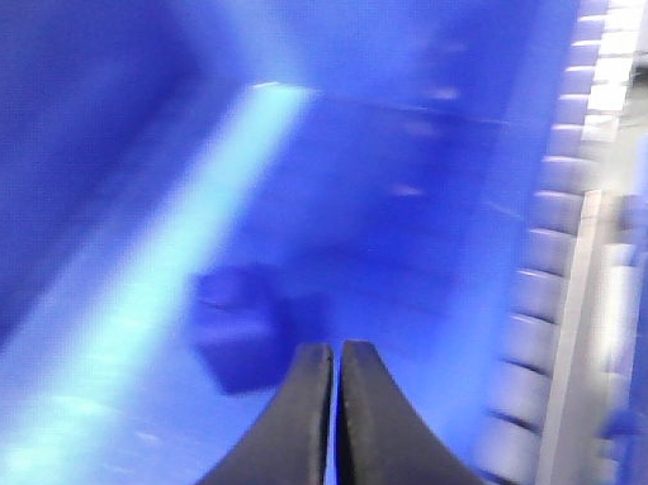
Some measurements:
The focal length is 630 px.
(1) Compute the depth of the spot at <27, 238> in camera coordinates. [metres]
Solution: It's about 0.447 metres away.
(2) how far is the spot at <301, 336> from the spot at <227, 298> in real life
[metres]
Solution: Around 0.087 metres, point to point.
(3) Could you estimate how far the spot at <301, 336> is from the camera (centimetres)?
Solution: Approximately 40.3 centimetres.
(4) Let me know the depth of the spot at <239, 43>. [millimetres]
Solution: About 531 millimetres from the camera.
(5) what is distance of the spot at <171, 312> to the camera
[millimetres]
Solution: Roughly 428 millimetres.
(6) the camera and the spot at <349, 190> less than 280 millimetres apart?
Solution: nope
